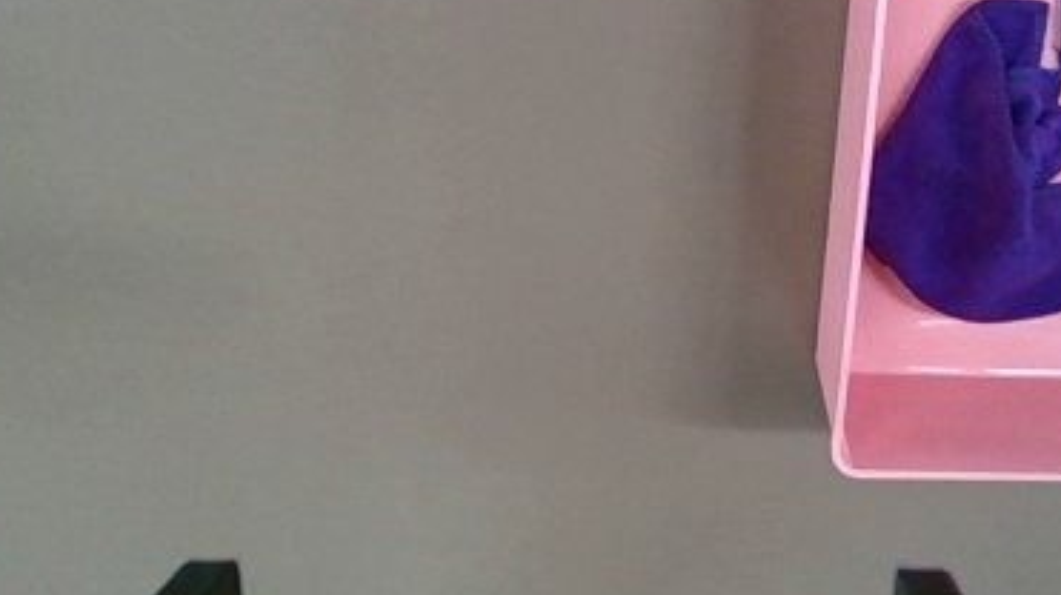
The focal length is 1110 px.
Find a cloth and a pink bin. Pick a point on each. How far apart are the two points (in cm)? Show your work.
Cloth: at (996, 201), depth ≈ 56.5 cm
Pink bin: at (862, 158), depth ≈ 50.0 cm
Offset across the image ≈ 8.4 cm
Depth offset = 56.5 − 50.0 = 6.5 cm
Straight-line distance = √(offset across the image² + depth offset²) = √(8.4² + 6.5²) = 10.6 cm
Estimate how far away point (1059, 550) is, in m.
0.666
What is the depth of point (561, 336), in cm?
61.7
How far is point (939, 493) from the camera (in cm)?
65.3
